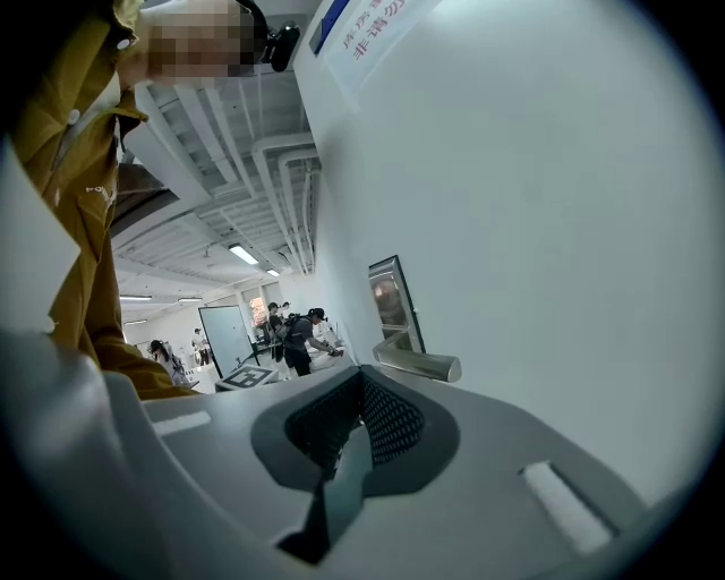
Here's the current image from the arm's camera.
Q1. Is the gap between the camera and point [288, 201] smaller than 3000 mm?
(1) No
(2) Yes
A1. 2

Q2. does the handle near [417, 364] sit closer to the lens than point [346, 156] does
(1) No
(2) Yes
A2. 2

Q3. From where the camera is, is point [235, 351] the more distant one compared to point [463, 301]?
(1) Yes
(2) No
A3. 1

Q4. What depth would a depth sensor at the camera report for point [286, 278]?
(1) 6192 mm
(2) 12480 mm
(3) 4362 mm
(4) 8791 mm
A4. 3

Q5. Compare the depth of point [443, 375] and point [213, 211]. Which is farther?
(1) point [213, 211]
(2) point [443, 375]
A5. 1

